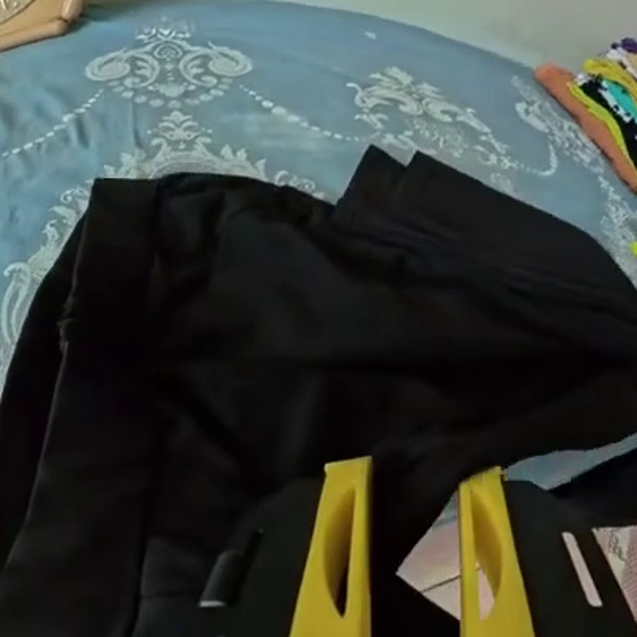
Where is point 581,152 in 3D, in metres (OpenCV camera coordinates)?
(0.541, -0.412, 0.874)

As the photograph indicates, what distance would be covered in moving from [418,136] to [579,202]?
0.316 meters

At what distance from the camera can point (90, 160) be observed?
496 mm

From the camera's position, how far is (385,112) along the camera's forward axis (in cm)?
69.6

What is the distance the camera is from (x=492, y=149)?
28.73 inches

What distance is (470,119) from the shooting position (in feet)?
2.546

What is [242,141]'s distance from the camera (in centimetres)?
56.4

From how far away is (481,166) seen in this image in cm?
68.0

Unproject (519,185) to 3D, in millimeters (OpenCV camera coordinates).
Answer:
(308, -235, 683)

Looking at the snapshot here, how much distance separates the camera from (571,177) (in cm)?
77.6

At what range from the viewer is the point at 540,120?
89.4 centimetres

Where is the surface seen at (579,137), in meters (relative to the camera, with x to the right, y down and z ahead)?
(0.568, -0.473, 0.927)

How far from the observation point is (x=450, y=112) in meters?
0.764
